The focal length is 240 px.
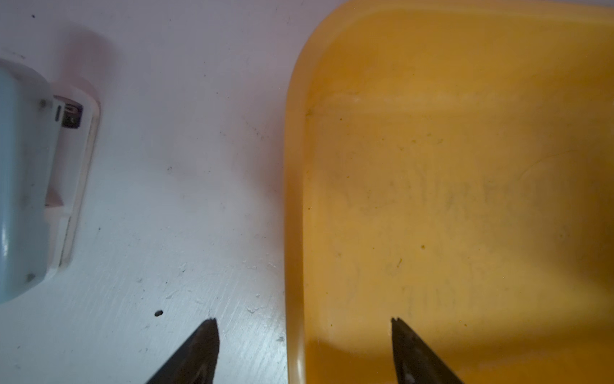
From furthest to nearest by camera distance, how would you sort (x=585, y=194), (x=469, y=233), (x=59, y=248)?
(x=585, y=194) → (x=469, y=233) → (x=59, y=248)

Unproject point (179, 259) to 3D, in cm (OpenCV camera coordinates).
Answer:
(-8.2, 4.1, 15.3)

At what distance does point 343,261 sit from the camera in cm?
17.6

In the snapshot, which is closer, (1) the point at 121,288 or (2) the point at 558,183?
(1) the point at 121,288

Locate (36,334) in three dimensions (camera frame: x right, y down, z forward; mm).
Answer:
(-163, 81, 139)

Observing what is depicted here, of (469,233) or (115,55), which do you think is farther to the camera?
(469,233)

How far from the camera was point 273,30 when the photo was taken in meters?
0.157

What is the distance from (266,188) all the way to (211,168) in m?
0.037

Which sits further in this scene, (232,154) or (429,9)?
(232,154)

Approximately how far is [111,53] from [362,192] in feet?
0.579

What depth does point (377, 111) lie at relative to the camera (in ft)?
0.572

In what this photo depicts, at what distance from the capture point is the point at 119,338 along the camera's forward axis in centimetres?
14.8

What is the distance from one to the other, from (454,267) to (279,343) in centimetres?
14.6

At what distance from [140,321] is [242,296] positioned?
6.5cm

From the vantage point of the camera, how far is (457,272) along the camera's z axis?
0.195 meters

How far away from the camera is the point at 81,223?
141 mm

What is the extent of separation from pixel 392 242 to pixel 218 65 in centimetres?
16.5

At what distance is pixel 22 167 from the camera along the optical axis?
10.1 centimetres

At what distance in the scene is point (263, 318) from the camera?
16.7 cm

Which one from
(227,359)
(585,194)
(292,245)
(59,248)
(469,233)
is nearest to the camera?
(292,245)

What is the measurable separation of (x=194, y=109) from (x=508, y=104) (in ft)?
0.767

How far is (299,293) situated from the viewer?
0.097 m

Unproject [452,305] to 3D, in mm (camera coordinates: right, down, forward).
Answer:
(117, 86, 196)
